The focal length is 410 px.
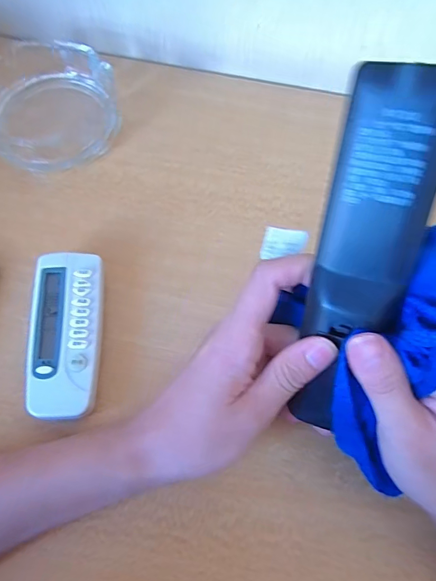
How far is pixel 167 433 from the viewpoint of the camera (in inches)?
8.16

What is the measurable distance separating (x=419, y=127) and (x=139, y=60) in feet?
1.043

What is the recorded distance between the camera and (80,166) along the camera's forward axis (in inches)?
13.76

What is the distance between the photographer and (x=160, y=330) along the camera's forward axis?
0.289 m

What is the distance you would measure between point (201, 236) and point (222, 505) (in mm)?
199

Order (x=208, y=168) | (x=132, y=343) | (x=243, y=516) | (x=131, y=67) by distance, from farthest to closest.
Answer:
(x=131, y=67)
(x=208, y=168)
(x=132, y=343)
(x=243, y=516)

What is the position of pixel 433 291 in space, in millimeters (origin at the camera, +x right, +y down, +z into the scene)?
(101, 1, 195)

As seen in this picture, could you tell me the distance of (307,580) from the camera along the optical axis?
228 millimetres

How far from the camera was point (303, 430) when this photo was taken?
266 millimetres

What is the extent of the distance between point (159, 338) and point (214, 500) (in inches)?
4.50

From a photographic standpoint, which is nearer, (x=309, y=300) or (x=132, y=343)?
(x=309, y=300)

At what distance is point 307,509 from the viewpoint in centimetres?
24.7

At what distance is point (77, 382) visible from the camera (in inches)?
9.85

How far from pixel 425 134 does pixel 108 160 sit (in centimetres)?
25.7

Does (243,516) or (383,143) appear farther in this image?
(243,516)

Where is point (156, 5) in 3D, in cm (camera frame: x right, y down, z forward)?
(-5.1, -23.1, 36.3)

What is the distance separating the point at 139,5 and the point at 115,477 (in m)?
0.368

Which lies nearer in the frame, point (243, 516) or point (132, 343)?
point (243, 516)

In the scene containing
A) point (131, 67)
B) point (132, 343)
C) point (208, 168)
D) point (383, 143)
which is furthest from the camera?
point (131, 67)

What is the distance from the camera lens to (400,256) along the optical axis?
0.190 m

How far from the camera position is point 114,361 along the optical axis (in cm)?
27.3

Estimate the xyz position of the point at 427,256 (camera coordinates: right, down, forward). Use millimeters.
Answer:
(101, -15, 201)

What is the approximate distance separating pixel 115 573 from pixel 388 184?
0.256 metres
